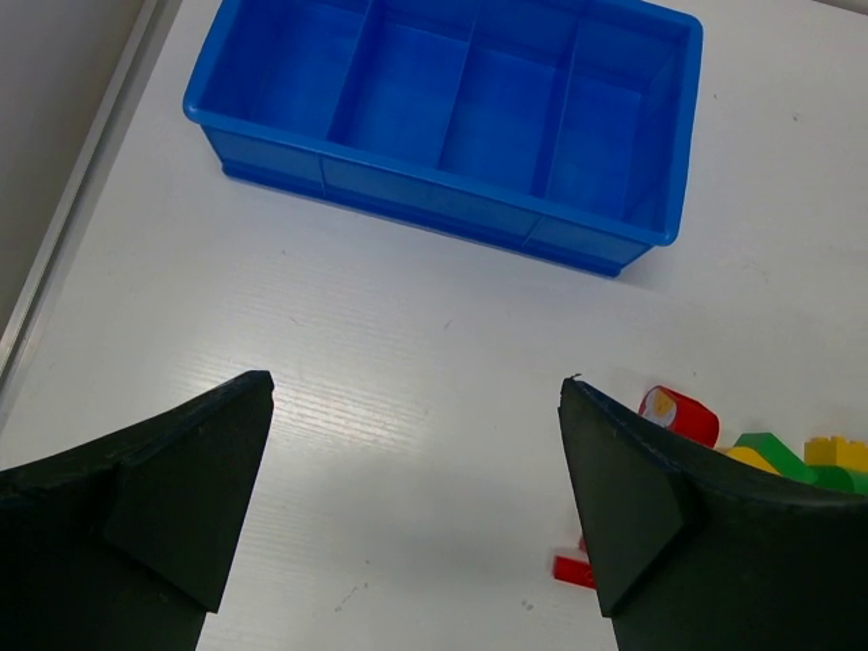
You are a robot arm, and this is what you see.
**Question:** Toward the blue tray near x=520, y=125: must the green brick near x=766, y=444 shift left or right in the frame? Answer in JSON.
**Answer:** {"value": "left"}

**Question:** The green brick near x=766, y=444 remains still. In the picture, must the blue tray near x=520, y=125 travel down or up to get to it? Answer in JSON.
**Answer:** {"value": "down"}

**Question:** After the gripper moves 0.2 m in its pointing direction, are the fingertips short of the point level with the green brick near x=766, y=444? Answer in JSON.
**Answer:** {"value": false}

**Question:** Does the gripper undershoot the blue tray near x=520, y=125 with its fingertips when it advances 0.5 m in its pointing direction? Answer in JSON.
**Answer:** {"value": false}

